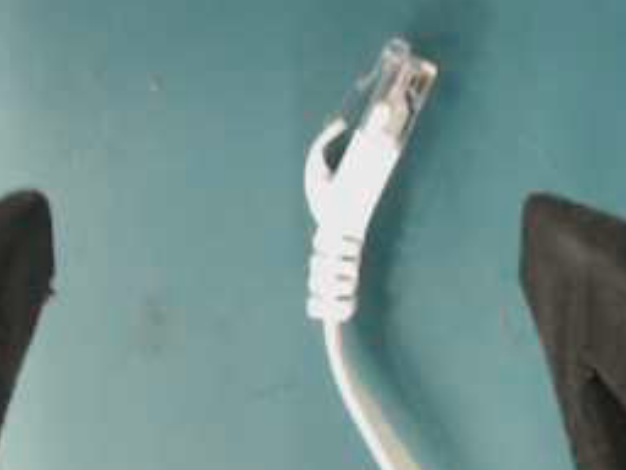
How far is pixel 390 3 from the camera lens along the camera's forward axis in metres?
0.224

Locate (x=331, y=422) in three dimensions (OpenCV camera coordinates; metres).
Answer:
(0.003, 0.027, 0.231)

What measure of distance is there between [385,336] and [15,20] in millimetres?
71

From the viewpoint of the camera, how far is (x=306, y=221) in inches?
9.00

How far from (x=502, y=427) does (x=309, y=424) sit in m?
0.028

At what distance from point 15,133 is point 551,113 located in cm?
7.8

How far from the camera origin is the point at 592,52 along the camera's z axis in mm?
220

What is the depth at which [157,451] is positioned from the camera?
0.236 meters

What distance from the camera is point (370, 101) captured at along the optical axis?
0.729ft

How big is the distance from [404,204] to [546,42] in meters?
0.030

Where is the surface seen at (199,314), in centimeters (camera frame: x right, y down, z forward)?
(-1.7, 1.2, 23.3)

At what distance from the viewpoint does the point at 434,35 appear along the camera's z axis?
22.4 cm

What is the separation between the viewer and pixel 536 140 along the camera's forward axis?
0.223 meters

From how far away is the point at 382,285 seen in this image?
0.748 ft

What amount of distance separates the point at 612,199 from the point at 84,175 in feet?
0.251

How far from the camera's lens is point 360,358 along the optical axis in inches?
9.05

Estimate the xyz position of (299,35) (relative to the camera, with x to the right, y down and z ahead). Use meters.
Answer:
(-0.002, -0.029, 0.227)
